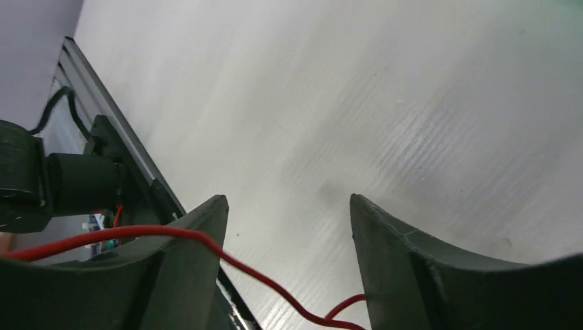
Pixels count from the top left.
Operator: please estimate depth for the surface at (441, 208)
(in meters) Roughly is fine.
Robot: around 0.14 m
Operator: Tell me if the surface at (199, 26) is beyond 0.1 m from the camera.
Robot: yes
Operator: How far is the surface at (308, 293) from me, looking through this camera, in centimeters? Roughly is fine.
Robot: around 19 cm
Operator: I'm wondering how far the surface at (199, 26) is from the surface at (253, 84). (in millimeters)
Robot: around 94 mm
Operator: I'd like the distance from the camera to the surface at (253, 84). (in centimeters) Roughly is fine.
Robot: around 22 cm
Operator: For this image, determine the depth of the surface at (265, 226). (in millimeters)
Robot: around 210 mm
